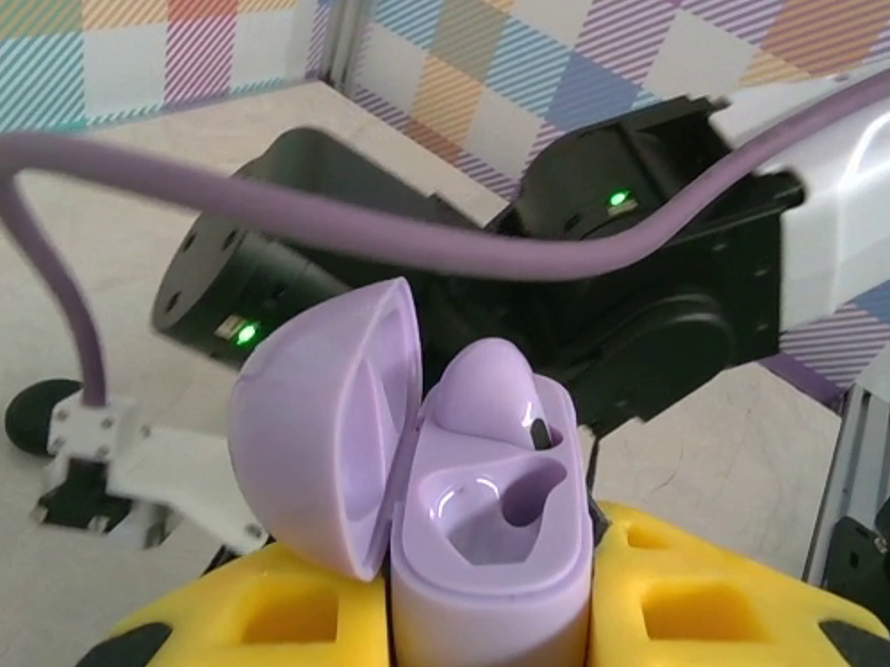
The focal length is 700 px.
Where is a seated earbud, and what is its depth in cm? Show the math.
Pixel: (487, 396)
Edge pixels: (442, 377), (539, 399)
Size in pixels = √((539 - 442)² + (399 - 377)²) = 99 px
Physical size ≈ 1.2 cm
Depth = focal length × physical size / size in pixels = 700 × 1.2 / 99 = 8.5 cm
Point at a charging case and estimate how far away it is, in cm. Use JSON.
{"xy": [348, 466], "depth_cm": 6.6}
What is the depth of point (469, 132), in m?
0.88
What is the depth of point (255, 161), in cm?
19.2
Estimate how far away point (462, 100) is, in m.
0.87
